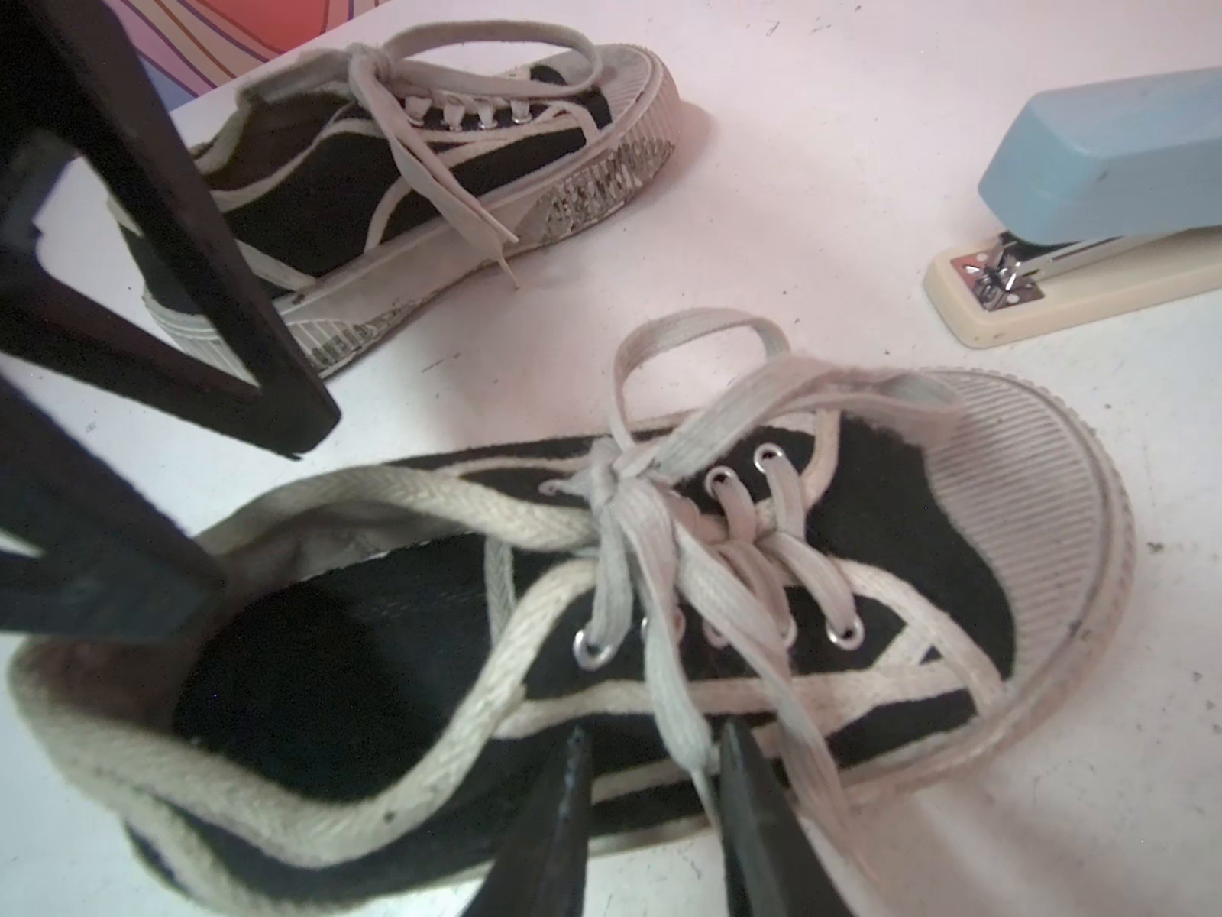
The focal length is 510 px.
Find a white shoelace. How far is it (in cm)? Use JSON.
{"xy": [671, 555], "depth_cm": 9.4}
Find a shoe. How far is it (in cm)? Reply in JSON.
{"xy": [839, 562], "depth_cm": 12.8}
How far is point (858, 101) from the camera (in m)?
0.274
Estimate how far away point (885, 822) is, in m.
0.129
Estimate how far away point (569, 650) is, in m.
0.098
